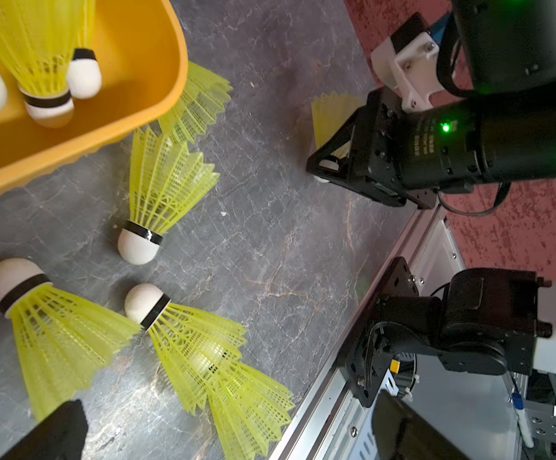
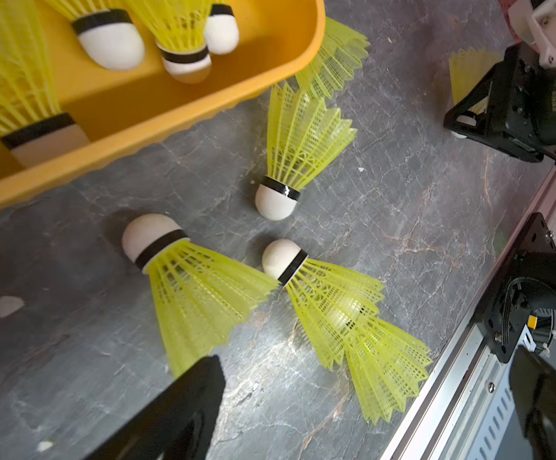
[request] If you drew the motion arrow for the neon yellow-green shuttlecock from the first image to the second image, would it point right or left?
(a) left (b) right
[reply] (b) right
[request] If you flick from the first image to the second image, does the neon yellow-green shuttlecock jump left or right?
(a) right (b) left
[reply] (a) right
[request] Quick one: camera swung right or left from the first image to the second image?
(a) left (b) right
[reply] (a) left
